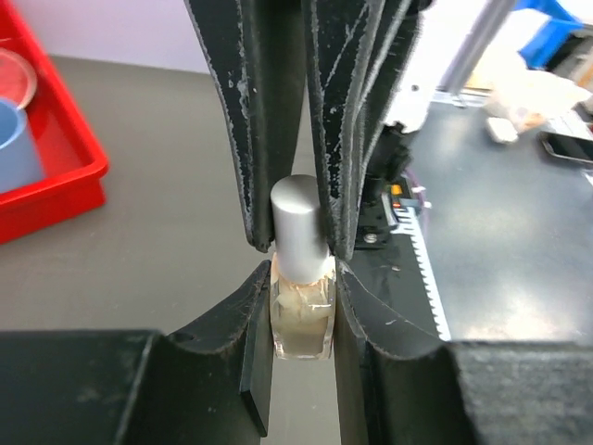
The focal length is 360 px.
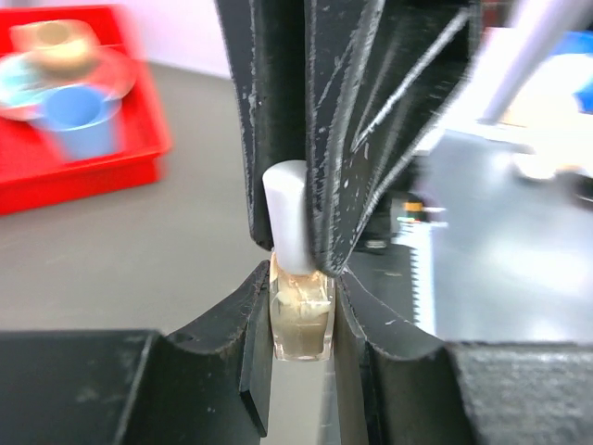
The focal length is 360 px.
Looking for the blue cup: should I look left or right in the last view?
left
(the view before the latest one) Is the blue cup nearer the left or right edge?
left
